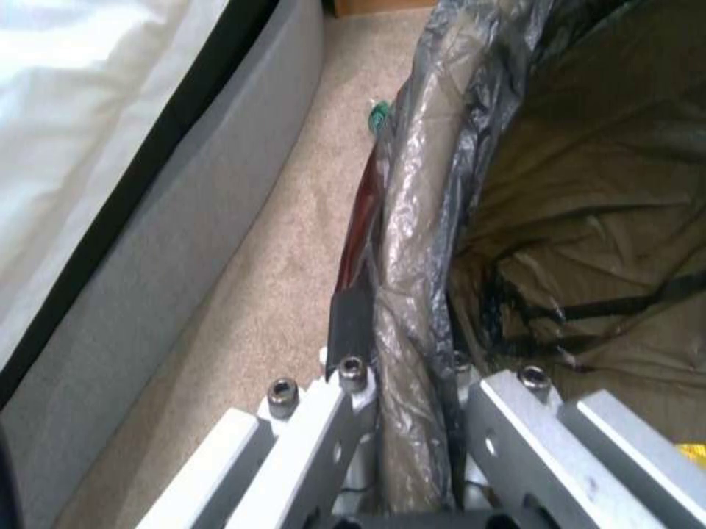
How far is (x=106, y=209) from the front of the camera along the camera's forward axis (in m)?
0.413

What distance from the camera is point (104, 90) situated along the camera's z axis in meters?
0.357

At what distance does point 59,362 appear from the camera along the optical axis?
0.411 m

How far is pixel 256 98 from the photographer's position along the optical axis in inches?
24.99

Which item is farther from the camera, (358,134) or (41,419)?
(358,134)

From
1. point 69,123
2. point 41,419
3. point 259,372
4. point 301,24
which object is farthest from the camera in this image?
point 301,24

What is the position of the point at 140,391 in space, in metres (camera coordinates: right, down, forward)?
(-0.324, 0.143, 0.545)

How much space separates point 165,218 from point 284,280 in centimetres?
20.9

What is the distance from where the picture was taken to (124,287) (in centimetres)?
46.7

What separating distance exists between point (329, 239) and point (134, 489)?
1.351 ft

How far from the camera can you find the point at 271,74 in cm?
67.0

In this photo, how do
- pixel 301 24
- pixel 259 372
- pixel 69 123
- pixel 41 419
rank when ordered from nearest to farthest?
pixel 69 123 < pixel 41 419 < pixel 259 372 < pixel 301 24

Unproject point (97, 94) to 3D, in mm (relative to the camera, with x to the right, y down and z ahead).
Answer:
(-251, -128, 350)

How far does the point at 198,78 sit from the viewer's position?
0.519 m

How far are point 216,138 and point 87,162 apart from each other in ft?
0.723

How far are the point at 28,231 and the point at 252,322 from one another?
330 millimetres

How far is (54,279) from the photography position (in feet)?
1.155

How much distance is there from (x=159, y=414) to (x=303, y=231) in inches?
13.03

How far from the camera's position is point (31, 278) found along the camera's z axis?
0.327 metres

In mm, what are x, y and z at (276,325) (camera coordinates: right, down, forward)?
(-124, 72, 597)

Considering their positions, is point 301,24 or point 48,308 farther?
point 301,24

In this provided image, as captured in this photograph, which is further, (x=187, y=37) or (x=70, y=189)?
(x=187, y=37)

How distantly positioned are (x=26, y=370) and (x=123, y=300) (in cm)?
11.2
